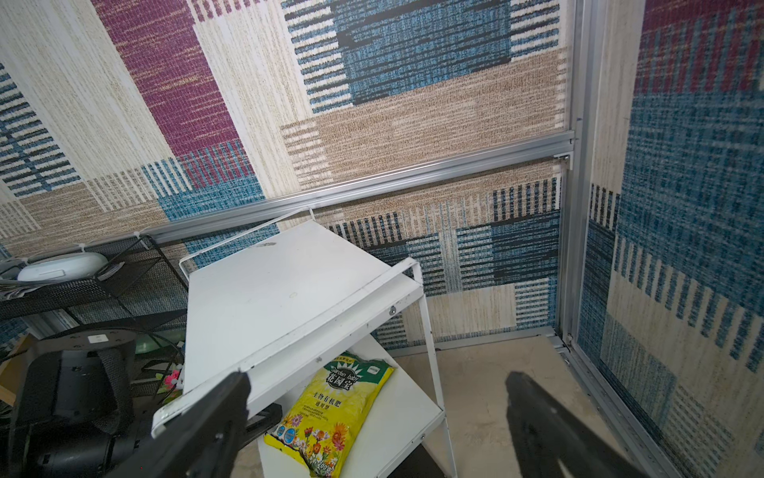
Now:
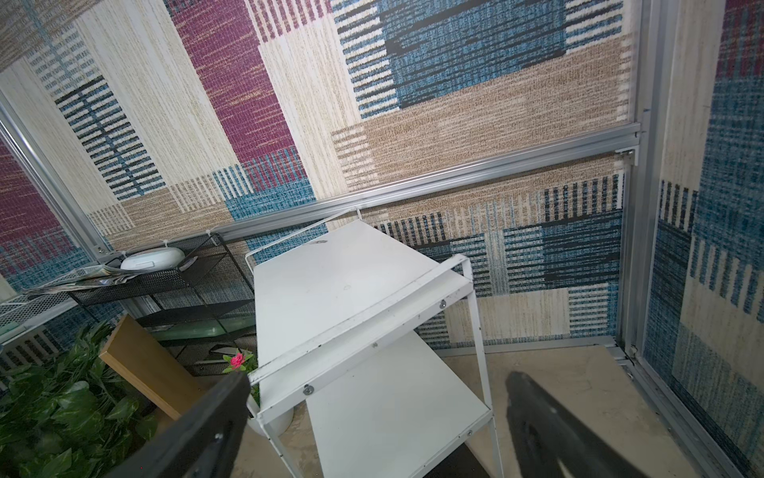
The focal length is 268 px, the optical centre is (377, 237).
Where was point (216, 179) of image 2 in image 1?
[146, 174]
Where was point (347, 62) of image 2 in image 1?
[297, 52]
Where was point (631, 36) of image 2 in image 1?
[566, 50]
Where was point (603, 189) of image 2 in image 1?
[544, 191]
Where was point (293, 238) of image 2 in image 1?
[240, 240]
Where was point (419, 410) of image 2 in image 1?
[373, 417]
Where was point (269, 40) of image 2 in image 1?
[206, 19]
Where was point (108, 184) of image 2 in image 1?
[1, 177]
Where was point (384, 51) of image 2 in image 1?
[336, 44]
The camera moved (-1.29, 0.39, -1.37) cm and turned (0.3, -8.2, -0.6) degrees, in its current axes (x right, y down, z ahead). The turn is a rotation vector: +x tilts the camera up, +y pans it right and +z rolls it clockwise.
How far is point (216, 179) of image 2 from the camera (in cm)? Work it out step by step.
Match in image 1: (146, 174)
Lens distortion: small
With the camera's turn undone = (146, 174) rotated by (-0.3, 8.2, 0.6) degrees = (207, 180)
Parallax in x = 207 - 216 = -9 px, too small to triangulate
Depth by eye ≈ 58.7 cm
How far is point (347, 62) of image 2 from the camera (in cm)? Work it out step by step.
Match in image 1: (297, 52)
Lens distortion: small, but non-square pixels can throw off triangulation
Depth by eye ≈ 45.1 cm
